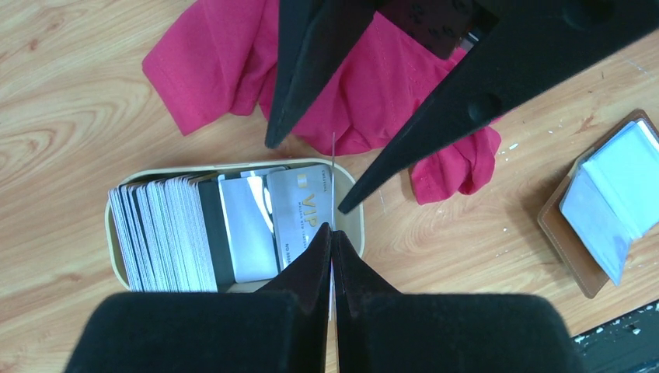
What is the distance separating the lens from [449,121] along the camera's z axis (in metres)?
0.10

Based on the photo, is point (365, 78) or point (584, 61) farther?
point (365, 78)

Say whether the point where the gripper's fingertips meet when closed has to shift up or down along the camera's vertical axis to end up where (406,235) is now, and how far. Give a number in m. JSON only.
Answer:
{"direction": "down", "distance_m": 0.023}

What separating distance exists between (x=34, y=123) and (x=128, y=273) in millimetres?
152

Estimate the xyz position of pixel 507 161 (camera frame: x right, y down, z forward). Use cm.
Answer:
(16.0, -2.7, 31.0)

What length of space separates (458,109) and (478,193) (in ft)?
0.79

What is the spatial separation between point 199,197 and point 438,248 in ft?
0.70

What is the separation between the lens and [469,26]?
0.11 meters

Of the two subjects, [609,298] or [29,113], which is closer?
[29,113]

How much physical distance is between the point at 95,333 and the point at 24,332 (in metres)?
0.37

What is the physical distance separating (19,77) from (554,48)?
357mm

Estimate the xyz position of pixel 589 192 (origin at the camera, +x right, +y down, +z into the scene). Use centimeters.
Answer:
(23.3, 0.2, 30.5)

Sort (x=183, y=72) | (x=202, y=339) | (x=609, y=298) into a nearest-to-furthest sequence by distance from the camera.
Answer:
1. (x=202, y=339)
2. (x=183, y=72)
3. (x=609, y=298)

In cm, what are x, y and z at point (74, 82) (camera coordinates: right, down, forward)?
(-20.9, -8.6, 26.6)

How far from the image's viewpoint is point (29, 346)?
0.958ft

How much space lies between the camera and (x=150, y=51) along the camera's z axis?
0.850ft

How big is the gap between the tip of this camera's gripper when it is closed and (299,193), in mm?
125

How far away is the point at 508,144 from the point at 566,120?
61 mm

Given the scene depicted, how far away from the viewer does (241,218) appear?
0.879 ft

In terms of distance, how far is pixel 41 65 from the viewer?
26.2 cm

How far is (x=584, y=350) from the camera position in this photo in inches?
13.65

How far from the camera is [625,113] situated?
1.031 feet

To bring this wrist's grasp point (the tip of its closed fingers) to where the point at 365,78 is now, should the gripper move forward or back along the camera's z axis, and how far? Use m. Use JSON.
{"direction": "forward", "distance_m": 0.076}

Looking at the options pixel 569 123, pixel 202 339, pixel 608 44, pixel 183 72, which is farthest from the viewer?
pixel 569 123

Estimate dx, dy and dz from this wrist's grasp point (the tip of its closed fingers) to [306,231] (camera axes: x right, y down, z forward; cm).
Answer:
(-2.3, 1.5, 12.6)

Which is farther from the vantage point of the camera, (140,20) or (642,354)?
(642,354)

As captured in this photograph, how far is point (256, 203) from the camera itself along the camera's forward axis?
0.27 metres
